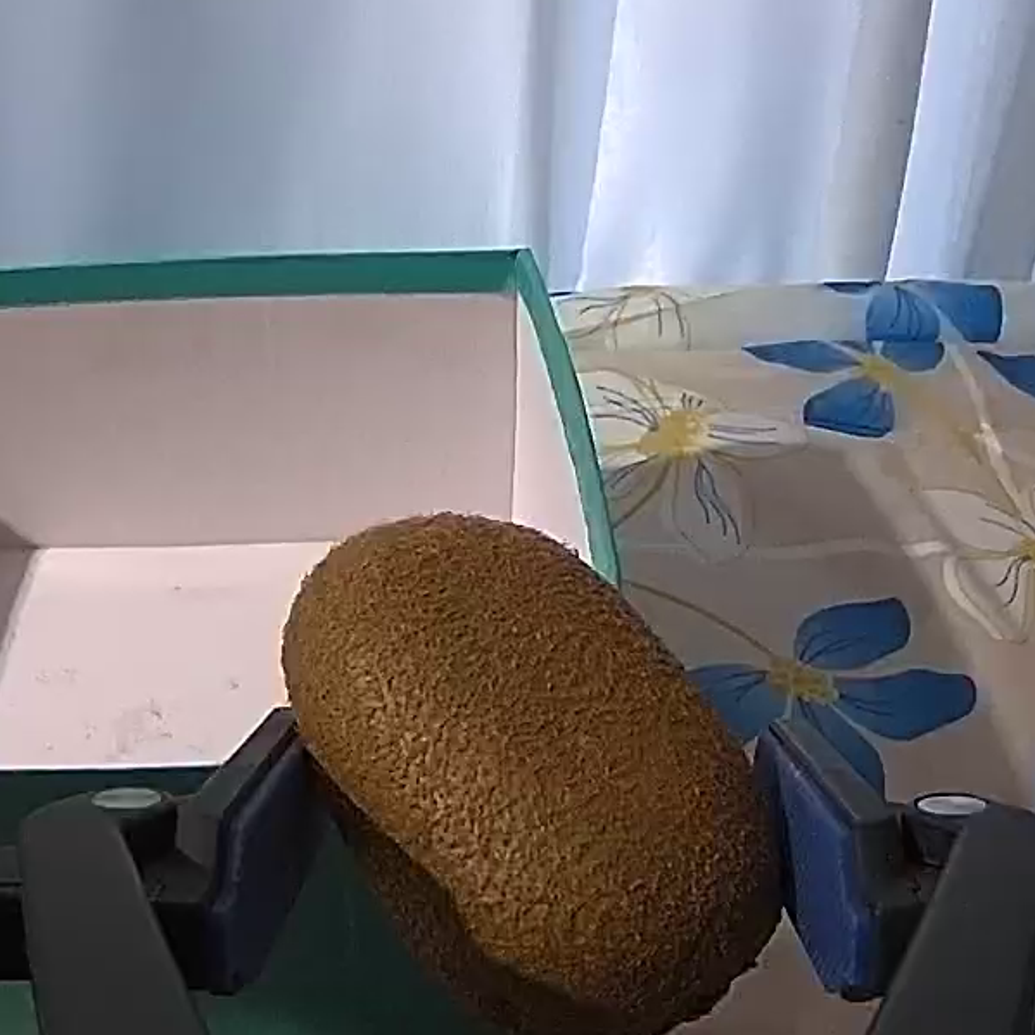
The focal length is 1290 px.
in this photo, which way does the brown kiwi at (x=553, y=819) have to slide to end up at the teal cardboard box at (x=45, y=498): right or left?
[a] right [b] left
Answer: [b] left
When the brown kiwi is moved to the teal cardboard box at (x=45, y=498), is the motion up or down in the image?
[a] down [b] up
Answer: [b] up
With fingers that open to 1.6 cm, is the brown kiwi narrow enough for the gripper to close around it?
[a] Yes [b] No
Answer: [b] No
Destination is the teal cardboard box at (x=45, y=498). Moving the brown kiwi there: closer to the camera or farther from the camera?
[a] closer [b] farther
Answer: [b] farther
